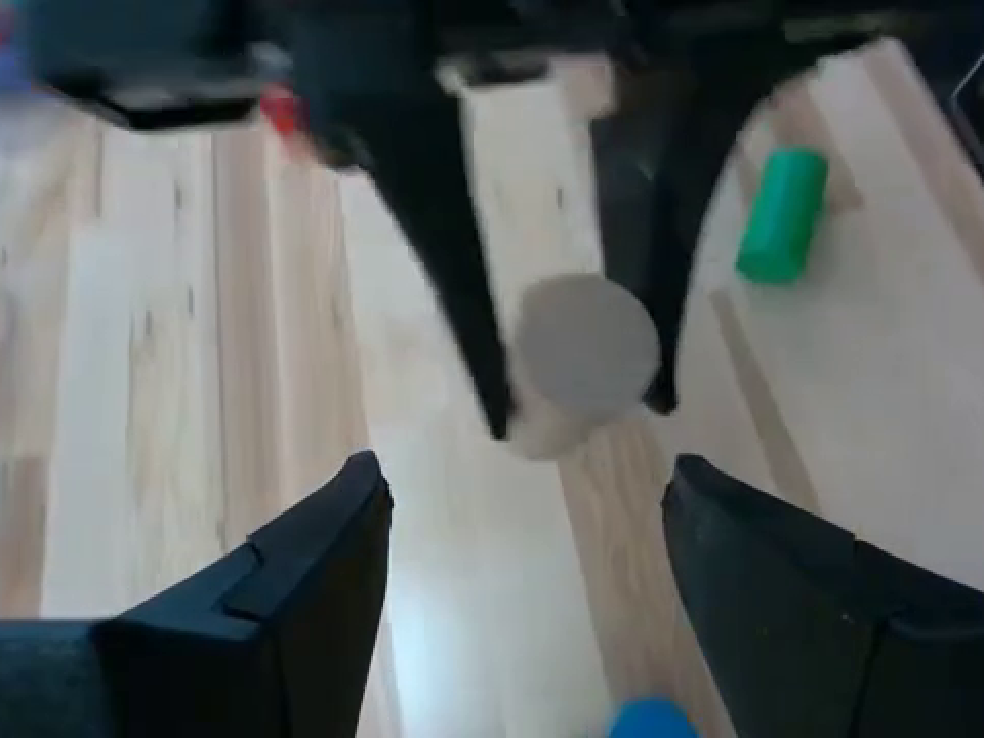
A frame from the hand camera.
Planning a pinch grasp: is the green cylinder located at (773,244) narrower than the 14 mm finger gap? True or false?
False.
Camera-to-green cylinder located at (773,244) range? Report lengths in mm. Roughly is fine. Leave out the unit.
298
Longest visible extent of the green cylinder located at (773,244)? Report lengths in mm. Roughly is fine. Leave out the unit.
64
